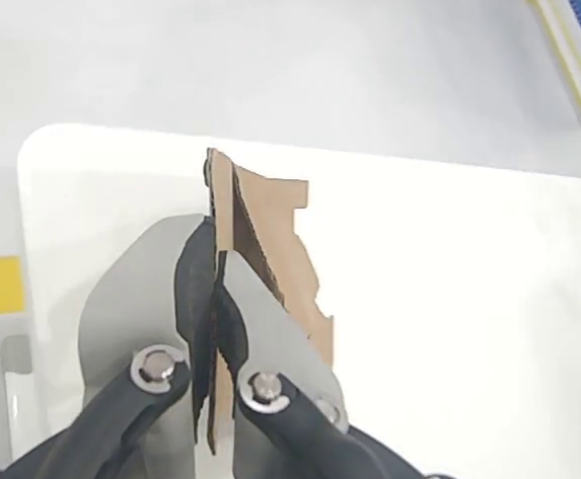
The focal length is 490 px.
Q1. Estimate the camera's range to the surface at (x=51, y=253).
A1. About 0.235 meters.

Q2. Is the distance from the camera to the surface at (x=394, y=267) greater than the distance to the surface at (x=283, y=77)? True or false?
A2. False.

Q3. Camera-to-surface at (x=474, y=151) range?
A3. About 2.041 meters.

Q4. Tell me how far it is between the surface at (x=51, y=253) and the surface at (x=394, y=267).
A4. About 0.282 meters.

